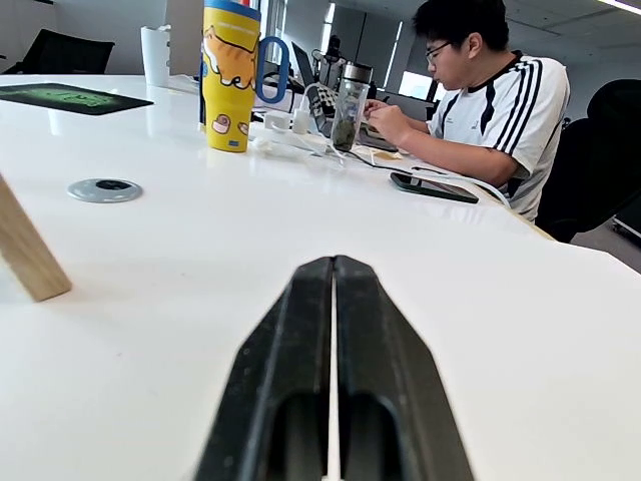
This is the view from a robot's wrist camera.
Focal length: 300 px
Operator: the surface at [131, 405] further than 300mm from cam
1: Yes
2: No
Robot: 2
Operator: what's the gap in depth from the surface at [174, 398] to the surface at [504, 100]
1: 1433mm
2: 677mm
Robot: 2
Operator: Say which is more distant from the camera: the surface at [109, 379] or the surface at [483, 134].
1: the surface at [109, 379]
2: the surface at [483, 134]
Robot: 2
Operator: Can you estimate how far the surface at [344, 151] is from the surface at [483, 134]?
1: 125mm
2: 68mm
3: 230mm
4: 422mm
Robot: 4
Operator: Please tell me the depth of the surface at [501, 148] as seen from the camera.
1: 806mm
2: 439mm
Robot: 1
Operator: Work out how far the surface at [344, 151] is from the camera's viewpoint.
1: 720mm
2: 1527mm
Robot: 1
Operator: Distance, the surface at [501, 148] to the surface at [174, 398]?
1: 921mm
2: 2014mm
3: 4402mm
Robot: 1
